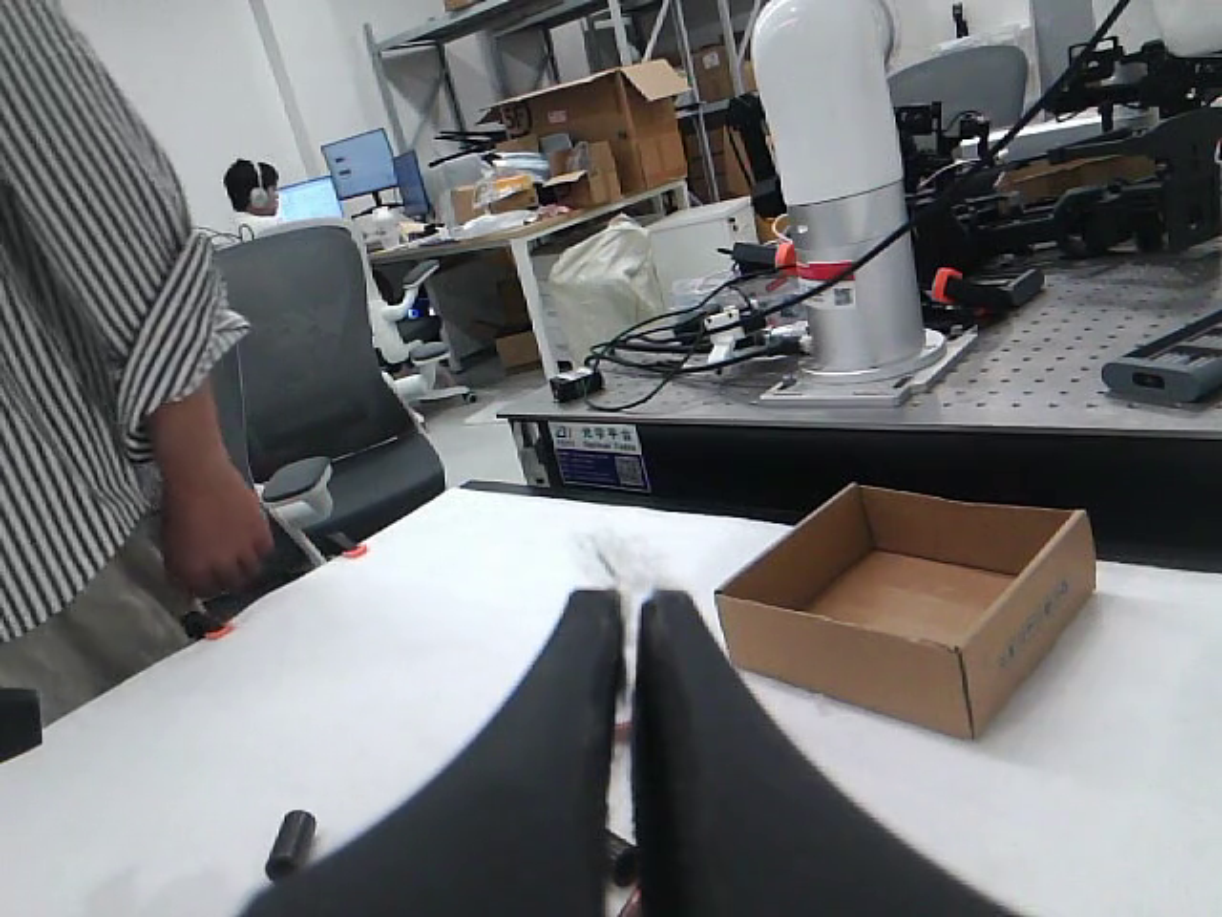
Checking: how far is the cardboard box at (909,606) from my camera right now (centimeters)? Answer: The estimated depth of the cardboard box at (909,606) from the camera is 56.9 centimetres.
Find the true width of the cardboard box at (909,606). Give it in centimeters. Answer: To fit around the cardboard box at (909,606), the fingers should spread 18.4 centimetres.
